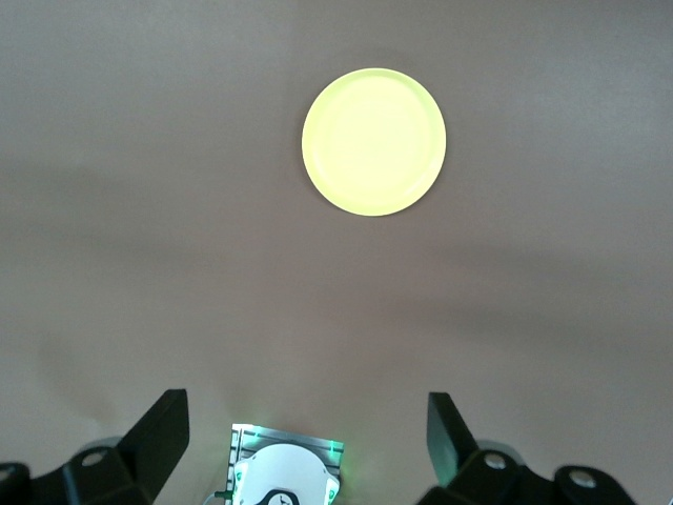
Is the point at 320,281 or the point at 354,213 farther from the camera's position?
the point at 320,281

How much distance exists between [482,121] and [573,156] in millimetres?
130

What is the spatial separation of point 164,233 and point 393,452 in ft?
1.71

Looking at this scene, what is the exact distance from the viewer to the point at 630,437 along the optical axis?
658 mm

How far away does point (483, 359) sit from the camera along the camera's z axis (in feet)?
2.06

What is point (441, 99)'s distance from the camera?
51.7 cm

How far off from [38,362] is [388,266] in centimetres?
60.8

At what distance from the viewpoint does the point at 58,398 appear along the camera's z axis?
0.70 metres

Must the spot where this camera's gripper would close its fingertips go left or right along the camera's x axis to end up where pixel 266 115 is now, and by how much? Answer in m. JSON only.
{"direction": "left", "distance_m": 0.085}

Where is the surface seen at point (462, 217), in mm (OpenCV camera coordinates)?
(170, -51, 562)

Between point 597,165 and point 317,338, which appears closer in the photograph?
point 597,165

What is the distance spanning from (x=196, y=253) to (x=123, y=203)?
0.12 metres

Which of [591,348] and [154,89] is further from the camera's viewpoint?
[591,348]

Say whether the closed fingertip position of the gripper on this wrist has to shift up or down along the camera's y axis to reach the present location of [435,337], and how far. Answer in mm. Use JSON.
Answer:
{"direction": "down", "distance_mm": 67}

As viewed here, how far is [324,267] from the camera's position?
1.961 ft

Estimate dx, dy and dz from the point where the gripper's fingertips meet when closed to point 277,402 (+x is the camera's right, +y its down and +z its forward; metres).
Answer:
(-0.093, 0.187, 0.513)

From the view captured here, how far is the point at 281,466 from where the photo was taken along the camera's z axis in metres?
0.66

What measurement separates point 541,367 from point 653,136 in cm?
35.7

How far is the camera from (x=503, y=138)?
0.53m

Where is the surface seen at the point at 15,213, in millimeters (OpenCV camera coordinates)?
(-480, -61, 597)

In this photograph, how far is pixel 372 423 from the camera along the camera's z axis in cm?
68.0

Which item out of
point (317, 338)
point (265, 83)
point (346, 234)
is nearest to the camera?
point (265, 83)

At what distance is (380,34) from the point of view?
1.632 feet

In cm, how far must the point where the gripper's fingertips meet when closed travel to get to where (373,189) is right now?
42.1

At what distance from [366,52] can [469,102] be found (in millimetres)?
145

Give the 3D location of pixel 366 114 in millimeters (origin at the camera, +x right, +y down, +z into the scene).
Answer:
(35, -181, 525)

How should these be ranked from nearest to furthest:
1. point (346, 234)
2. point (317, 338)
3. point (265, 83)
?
point (265, 83) → point (346, 234) → point (317, 338)
